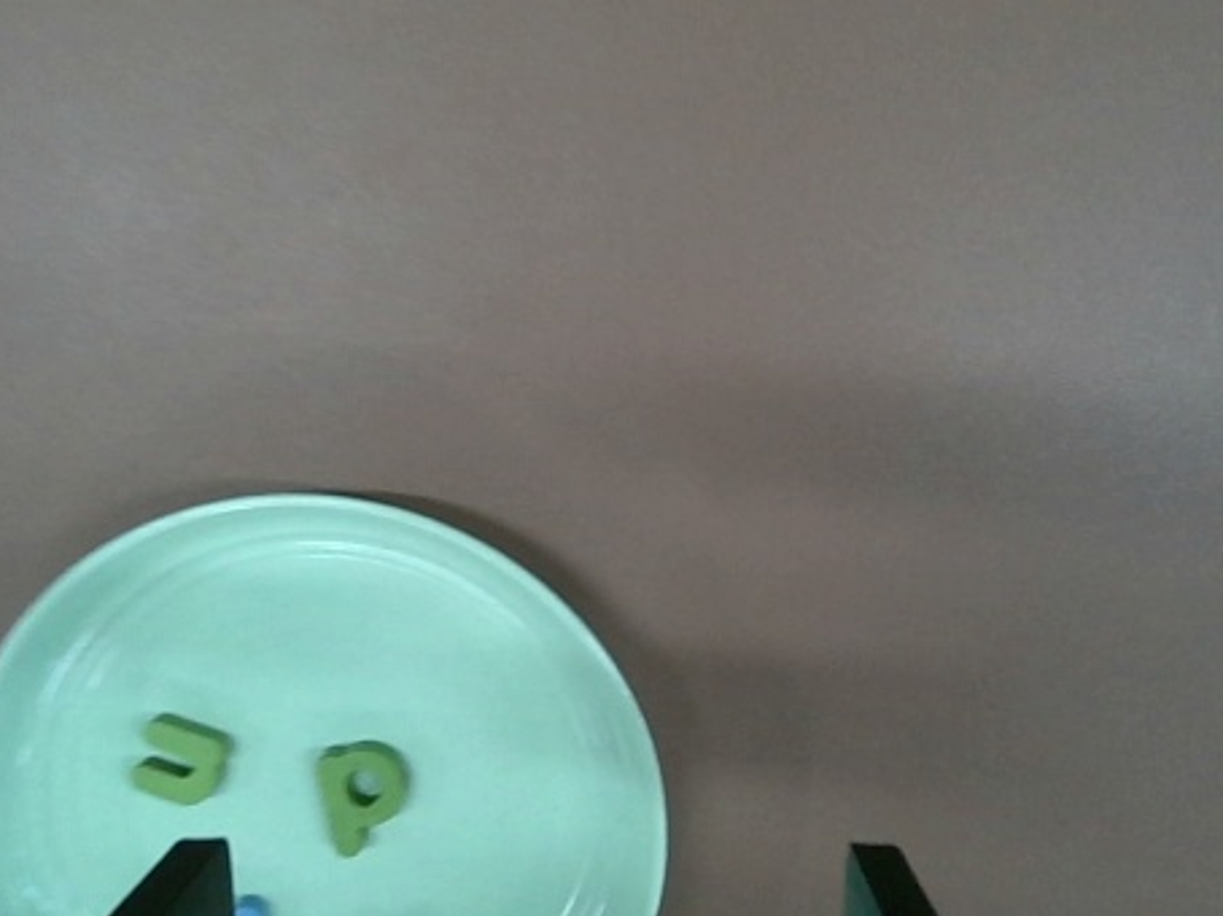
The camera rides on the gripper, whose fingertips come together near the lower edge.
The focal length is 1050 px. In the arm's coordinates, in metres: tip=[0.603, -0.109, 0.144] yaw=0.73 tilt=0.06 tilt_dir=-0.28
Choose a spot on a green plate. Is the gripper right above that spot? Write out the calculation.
Green plate: pixel (305, 629)
Where the gripper would land: (551, 655)
Error right in the image ~ -0.072 m
Error up in the image ~ 0.008 m
Image right, in the arm's axes = (cos(yaw), sin(yaw)) = (cos(0.73), sin(0.73)) = (0.745, 0.667)
Image up, in the arm's axes = (-sin(yaw), cos(yaw)) = (-0.667, 0.745)
Move = error right * image right + error up * image up = -0.072 * (0.745, 0.667) + 0.008 * (-0.667, 0.745) = (-0.059, -0.042) m
New position = tip + move = (0.603, -0.109) + (-0.059, -0.042) = (0.544, -0.151) m
Distance to move = sqrt((-0.059)**2 + (-0.042)**2) = 0.072 m
Lined up (within 0.02 m)? 0.072 >= 0.02, so no
